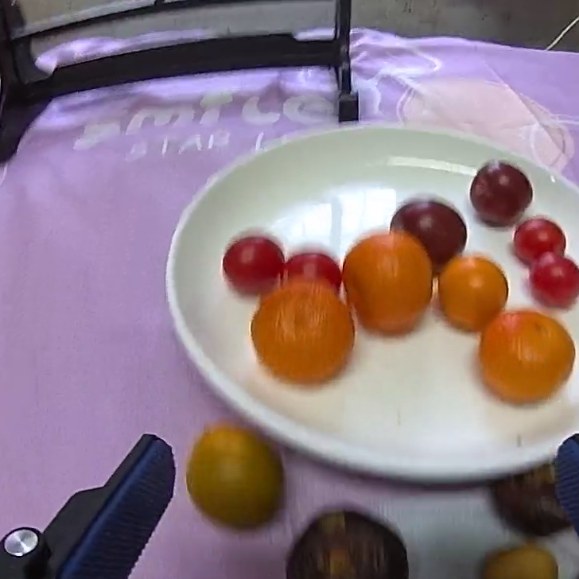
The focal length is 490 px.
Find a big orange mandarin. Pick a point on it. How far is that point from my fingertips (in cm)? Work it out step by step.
Where the fingertips would meet: at (362, 434), depth ≈ 13.1 cm
Big orange mandarin: at (301, 324), depth ≈ 19.9 cm
Ahead = object depth - fingertip depth = 19.9 - 13.1 = 6.8 cm
Right of the fingertips ≈ -2.5 cm
Down from the fingertips ≈ -2.8 cm
Distance = √(ahead² + right² + down²) = √(6.8² + (-2.5)² + (-2.8)²) = 7.8 cm
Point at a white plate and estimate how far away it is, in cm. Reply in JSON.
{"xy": [408, 409], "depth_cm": 21.0}
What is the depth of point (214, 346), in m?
0.209
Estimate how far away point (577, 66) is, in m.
0.519
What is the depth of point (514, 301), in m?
0.260
